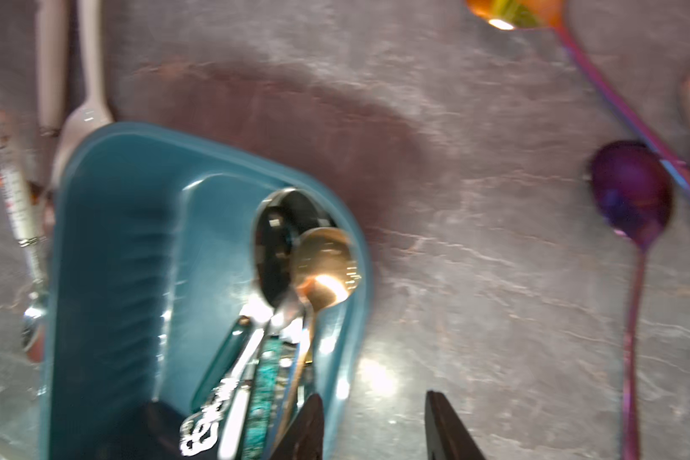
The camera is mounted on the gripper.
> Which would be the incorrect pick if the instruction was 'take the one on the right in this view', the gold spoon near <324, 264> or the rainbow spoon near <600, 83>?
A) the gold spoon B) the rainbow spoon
A
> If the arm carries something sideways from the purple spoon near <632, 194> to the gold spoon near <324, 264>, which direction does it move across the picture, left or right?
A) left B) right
A
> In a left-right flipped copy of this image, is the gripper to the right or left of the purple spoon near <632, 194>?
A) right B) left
A
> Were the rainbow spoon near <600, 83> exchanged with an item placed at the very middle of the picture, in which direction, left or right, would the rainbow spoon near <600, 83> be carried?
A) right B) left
B
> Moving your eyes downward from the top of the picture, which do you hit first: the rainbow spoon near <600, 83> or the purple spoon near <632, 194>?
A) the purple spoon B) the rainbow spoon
B
